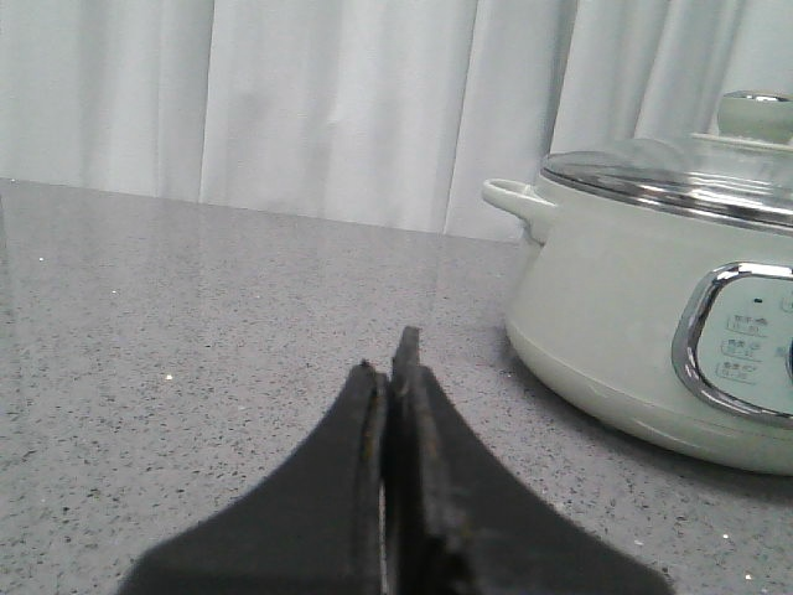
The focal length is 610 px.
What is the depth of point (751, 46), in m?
0.73
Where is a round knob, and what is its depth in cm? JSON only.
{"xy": [756, 113], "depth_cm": 35.3}
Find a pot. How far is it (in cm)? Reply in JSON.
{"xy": [656, 310], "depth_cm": 29.9}
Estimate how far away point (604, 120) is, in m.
0.75
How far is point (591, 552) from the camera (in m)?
0.06
